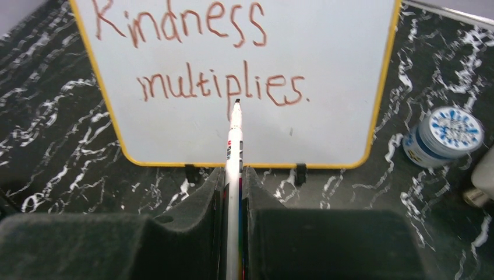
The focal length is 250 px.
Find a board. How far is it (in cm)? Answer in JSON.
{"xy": [290, 55], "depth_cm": 28.3}
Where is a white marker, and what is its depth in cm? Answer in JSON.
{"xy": [232, 250], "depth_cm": 10.2}
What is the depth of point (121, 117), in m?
0.346
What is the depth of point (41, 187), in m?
0.409
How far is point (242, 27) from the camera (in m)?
0.274
